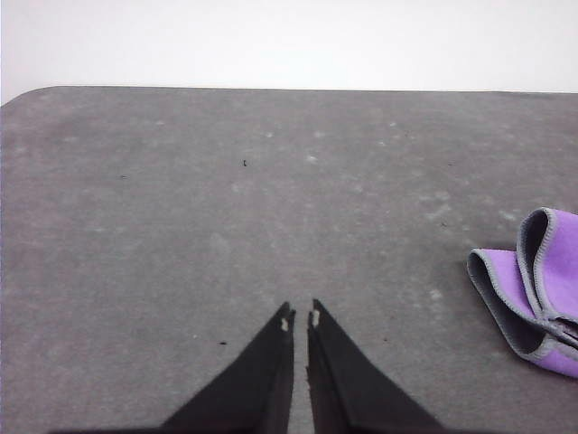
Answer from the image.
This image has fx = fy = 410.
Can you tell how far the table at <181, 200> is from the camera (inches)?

15.4 in

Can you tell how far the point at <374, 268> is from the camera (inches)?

12.6 in

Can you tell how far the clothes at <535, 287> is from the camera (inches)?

11.0 in

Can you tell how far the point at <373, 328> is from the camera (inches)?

10.6 in

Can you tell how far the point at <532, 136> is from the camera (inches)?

22.3 in

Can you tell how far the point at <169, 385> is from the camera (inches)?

9.0 in

